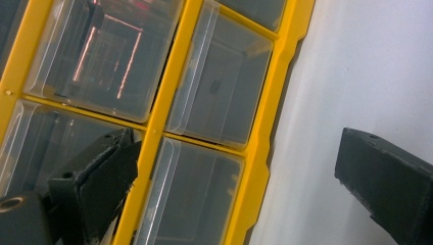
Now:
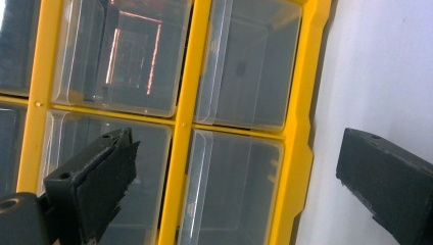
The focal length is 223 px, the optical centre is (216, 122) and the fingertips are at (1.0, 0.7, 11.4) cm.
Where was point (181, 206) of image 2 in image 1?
[141, 210]
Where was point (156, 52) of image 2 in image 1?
[133, 58]
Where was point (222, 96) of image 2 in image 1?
[194, 110]
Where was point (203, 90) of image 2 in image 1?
[177, 102]
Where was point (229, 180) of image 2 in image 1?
[191, 189]
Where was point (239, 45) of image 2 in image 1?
[216, 66]
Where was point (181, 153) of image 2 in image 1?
[148, 158]
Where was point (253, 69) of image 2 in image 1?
[226, 90]
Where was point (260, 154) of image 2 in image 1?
[223, 168]
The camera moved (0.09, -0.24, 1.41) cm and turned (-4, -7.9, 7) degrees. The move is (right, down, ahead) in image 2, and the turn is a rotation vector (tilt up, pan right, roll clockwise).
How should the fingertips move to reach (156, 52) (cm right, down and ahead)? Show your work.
Match in image 1: (133, 58)
Lens distortion: small
With the camera's turn undone = (133, 58) rotated by (4, 7.9, -7) degrees = (157, 53)
Parallax in x = 157 - 156 = 1 px, too small to triangulate
Estimated depth: about 16.4 cm
Right of the camera = (x - centre x) * depth / focal length = (156 - 216) * 16.4 / 223 = -4.4 cm
Down from the camera = (y - centre y) * depth / focal length = (52 - 122) * 16.4 / 223 = -5.1 cm
From the fingertips = (right, down, depth) - fingertips = (-4.4, -5.1, 16.4) - (1.0, 0.7, 11.4) = (-5.4, -5.8, 5.0) cm
Between the fingers? no
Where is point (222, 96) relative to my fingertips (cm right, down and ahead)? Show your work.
Match in image 1: (194, 110)
Lens distortion: small
With the camera's turn undone = (194, 110) rotated by (4, 7.9, -7) degrees = (222, 95)
Parallax in y = 95 - 96 = -1 px, too small to triangulate
Estimated depth: about 17.9 cm
Right of the camera = (x - centre x) * depth / focal length = (222 - 216) * 17.9 / 223 = 0.5 cm
Down from the camera = (y - centre y) * depth / focal length = (96 - 122) * 17.9 / 223 = -2.1 cm
From the fingertips = (right, down, depth) - fingertips = (0.5, -2.1, 17.9) - (1.0, 0.7, 11.4) = (-0.5, -2.8, 6.5) cm
Between the fingers? no
